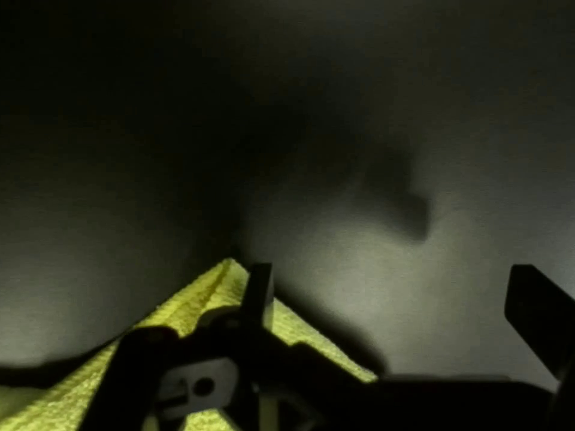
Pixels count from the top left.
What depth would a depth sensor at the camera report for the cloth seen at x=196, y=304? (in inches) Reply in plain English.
About 6.9 inches.
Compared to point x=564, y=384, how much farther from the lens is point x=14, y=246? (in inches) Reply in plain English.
3.3 inches more distance.
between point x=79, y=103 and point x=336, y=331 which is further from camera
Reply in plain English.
Point x=336, y=331, I'd say.
